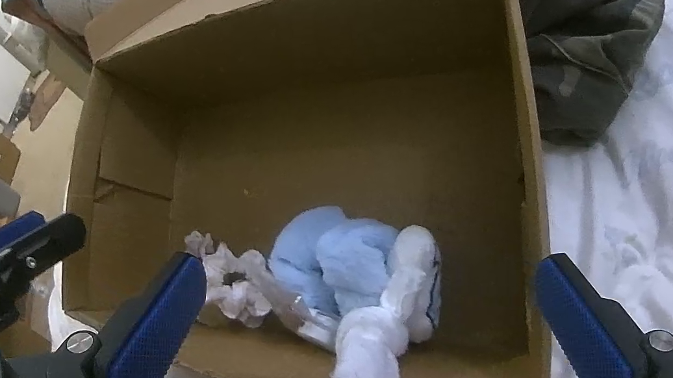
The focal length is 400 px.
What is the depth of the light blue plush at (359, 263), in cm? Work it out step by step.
Real size ≈ 3.4 cm
Opposite edges: (322, 275), (388, 254)
Apparent size = √((388 − 322)² + (275 − 254)²) = 69 px
Depth = focal length × real size / apparent size = 400 × 3.4 / 69 = 19.7 cm
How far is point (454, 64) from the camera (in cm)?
24.8
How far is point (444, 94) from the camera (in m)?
0.256
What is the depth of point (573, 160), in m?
0.243
